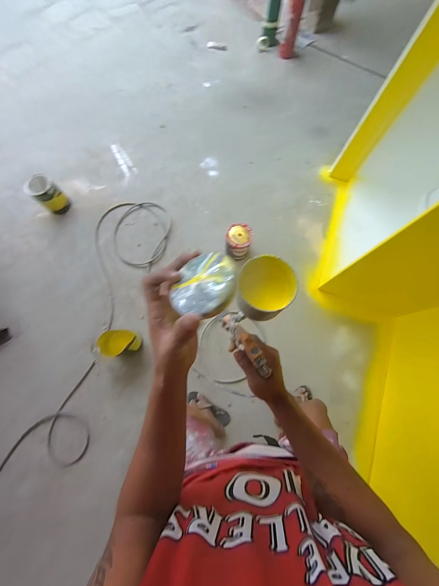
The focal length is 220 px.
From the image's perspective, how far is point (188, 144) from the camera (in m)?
1.889

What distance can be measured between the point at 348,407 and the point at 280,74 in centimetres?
253.8

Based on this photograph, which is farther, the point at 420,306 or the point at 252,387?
the point at 420,306

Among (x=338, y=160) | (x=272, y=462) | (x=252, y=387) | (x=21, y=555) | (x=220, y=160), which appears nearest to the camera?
(x=252, y=387)

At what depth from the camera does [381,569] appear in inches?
8.29

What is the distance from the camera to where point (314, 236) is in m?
1.546

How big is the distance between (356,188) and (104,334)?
5.945 ft

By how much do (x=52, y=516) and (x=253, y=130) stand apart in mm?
2844

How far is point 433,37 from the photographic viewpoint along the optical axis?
970 mm

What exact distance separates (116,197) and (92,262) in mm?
526

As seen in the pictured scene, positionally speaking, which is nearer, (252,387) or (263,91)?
(252,387)

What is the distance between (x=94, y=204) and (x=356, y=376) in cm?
204.7

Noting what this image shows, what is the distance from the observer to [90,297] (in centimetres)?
148.7

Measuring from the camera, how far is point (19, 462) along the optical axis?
124.0 cm

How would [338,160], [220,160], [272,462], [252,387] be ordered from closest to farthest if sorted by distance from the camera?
[252,387] → [272,462] → [338,160] → [220,160]

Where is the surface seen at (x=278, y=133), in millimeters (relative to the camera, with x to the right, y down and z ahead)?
(467, -1270, 1771)

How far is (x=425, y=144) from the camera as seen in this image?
1.103 meters

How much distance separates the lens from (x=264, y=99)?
184.0cm

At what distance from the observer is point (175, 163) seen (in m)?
1.835

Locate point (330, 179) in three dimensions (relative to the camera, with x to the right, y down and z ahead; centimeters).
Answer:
(83.7, -85.3, 168.1)

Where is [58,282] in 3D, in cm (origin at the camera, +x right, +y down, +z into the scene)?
(-104.9, -6.9, 144.9)

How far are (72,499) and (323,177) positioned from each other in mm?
2608

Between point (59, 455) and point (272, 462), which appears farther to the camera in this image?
point (59, 455)
